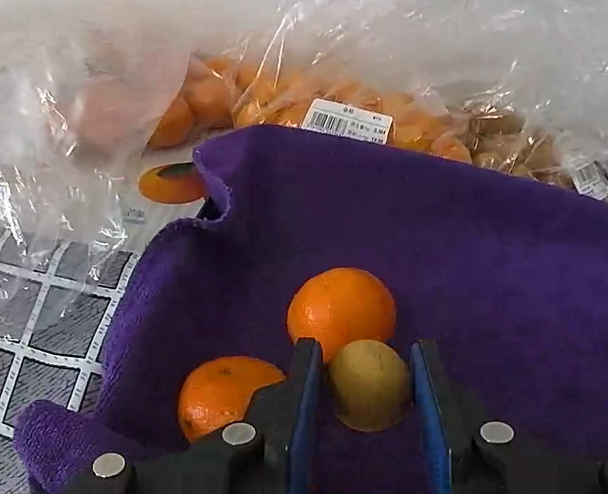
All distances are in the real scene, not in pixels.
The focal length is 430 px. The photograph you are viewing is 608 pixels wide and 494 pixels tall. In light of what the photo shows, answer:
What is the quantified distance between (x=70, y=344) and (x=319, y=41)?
24.6 cm

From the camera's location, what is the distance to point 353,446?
0.495 ft

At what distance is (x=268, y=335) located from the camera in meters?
0.183

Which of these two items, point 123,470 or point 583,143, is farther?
point 583,143

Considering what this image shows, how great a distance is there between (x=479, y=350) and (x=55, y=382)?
0.626ft

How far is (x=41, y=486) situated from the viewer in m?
0.112

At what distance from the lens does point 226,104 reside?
297mm

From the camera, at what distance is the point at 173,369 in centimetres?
15.0

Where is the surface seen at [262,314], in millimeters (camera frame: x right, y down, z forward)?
(-19, 30, 190)

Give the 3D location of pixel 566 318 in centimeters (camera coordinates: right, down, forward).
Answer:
(13.7, 3.9, 19.6)

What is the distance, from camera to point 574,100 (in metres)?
0.270

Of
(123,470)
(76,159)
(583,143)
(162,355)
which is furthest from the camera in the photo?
(583,143)

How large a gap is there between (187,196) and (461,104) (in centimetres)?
20.4

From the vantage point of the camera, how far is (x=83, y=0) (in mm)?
319

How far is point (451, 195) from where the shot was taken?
0.233 m

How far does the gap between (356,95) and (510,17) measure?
5.34 inches

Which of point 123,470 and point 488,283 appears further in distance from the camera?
point 488,283
